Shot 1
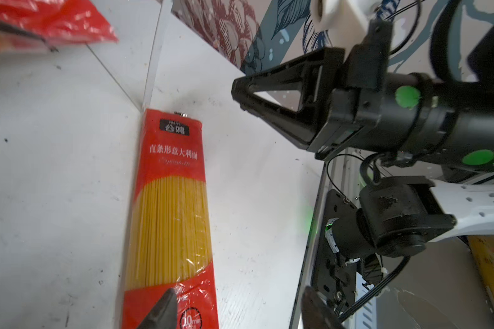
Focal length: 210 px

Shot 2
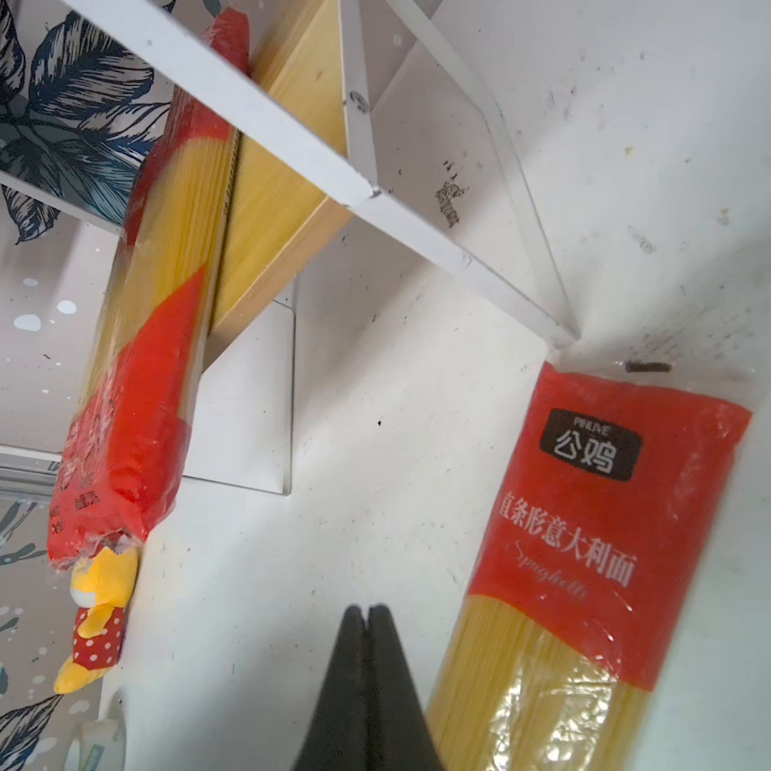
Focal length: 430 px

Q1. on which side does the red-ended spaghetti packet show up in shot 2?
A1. right

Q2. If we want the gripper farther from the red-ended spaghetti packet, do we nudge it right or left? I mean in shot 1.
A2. right

